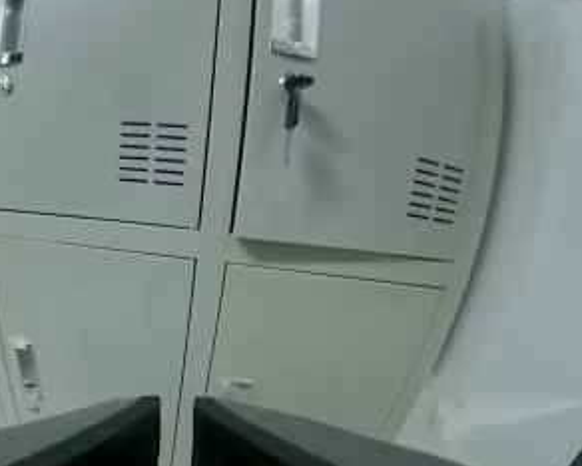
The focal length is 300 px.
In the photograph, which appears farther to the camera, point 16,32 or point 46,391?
point 46,391

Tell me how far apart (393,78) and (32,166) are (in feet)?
1.245

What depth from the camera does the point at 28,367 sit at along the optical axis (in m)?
0.279

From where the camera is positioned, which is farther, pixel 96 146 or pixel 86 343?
pixel 86 343

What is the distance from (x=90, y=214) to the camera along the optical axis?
0.263 m

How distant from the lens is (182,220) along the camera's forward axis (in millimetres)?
287

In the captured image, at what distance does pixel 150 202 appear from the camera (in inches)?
10.86

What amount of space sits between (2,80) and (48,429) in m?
0.359

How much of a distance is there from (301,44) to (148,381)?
1.342ft

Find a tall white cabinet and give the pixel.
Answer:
(581, 253)

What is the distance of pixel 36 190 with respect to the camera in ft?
0.795

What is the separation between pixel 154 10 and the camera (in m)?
0.235

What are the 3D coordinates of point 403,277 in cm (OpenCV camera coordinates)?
(13.0, 4.9, 35.5)

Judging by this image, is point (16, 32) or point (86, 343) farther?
point (86, 343)

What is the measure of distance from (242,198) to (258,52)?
133mm

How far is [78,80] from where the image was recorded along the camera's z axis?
23.1 centimetres

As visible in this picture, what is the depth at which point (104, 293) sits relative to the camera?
0.285 m

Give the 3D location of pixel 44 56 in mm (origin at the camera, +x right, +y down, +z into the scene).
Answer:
(-232, -193, 215)
